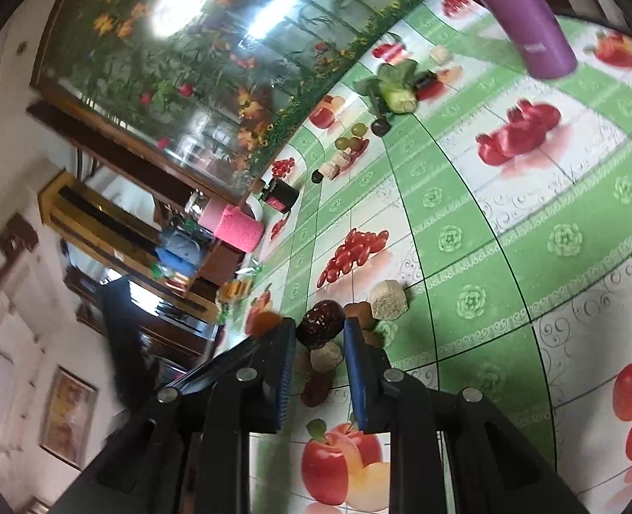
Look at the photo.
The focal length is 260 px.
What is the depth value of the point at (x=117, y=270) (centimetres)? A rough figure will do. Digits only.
192
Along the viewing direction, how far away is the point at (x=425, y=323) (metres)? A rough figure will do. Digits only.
0.15
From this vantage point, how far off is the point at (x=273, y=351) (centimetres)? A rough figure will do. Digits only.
9
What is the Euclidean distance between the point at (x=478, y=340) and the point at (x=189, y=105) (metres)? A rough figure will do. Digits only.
1.54
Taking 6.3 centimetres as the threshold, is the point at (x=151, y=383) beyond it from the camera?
Yep
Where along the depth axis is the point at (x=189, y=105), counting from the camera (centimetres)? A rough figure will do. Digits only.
113
